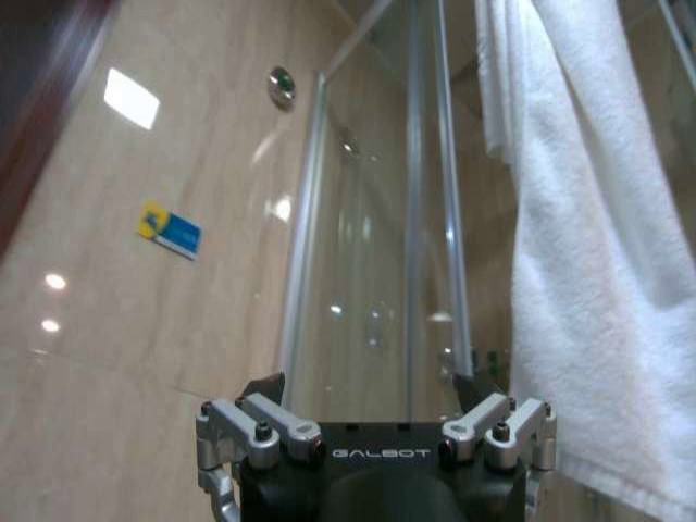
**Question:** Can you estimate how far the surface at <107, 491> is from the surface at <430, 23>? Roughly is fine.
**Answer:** About 97 cm.

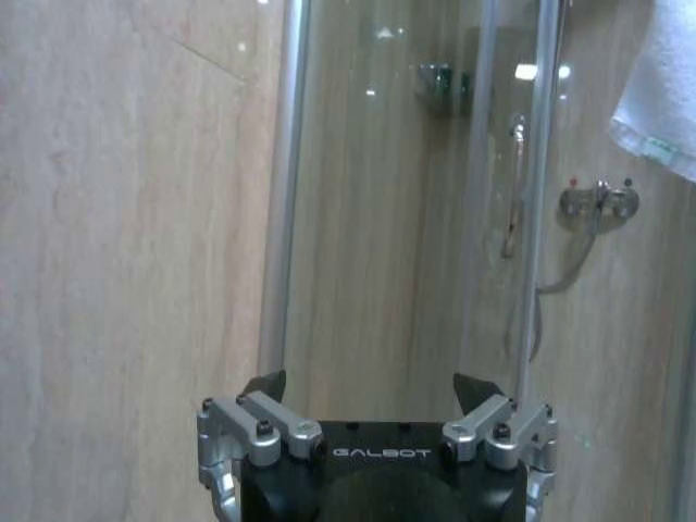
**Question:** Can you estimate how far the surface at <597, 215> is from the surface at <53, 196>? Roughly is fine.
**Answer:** About 132 cm.

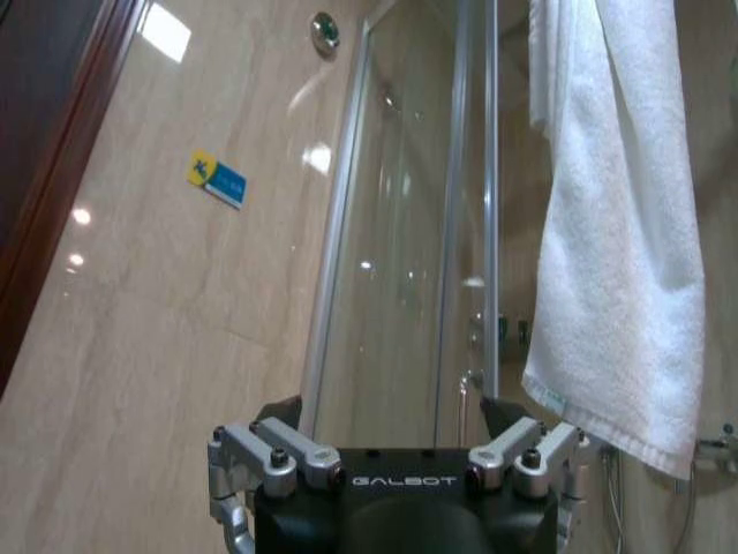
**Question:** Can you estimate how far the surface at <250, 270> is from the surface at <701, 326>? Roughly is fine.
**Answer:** About 78 cm.

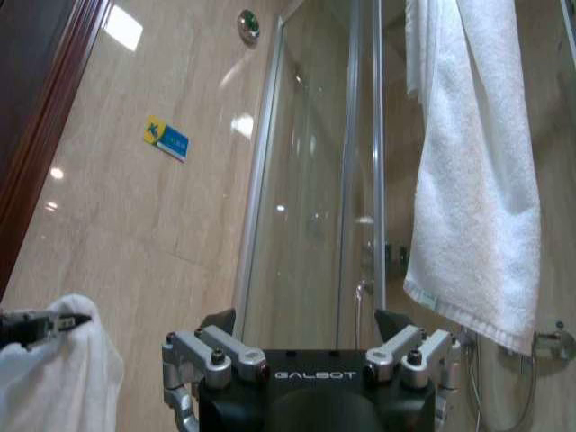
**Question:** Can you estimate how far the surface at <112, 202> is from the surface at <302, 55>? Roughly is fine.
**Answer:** About 80 cm.

